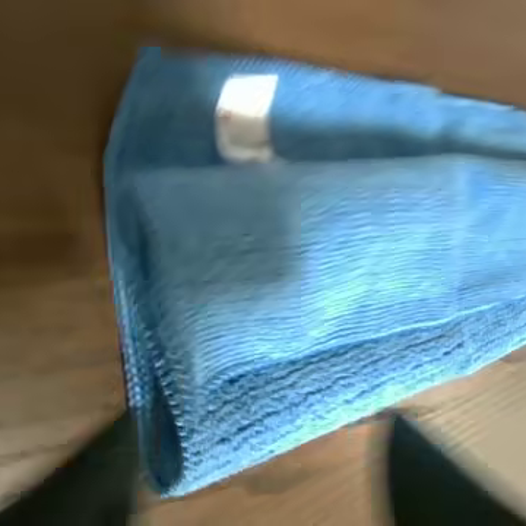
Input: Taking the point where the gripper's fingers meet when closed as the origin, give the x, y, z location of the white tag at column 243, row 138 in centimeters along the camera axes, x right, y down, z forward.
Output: [-0.4, -7.5, 6.1]
